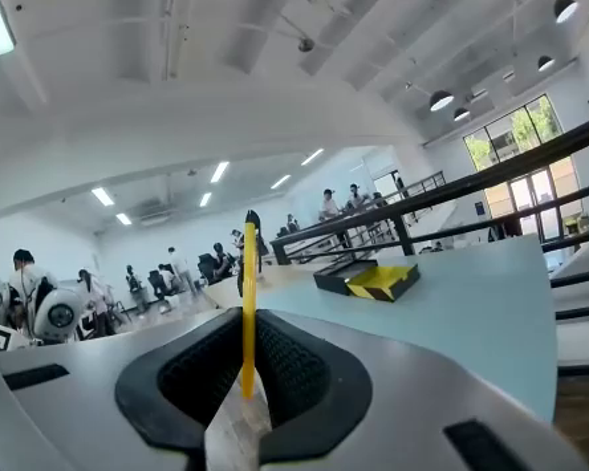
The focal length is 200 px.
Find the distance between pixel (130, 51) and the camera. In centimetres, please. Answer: 116.7
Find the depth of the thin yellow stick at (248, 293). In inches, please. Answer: 4.3
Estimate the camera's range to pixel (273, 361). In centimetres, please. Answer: 9.3
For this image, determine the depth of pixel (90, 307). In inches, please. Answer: 84.2
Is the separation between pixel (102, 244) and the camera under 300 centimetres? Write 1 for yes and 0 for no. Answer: 0
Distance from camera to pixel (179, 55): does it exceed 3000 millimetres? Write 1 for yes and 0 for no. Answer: 0
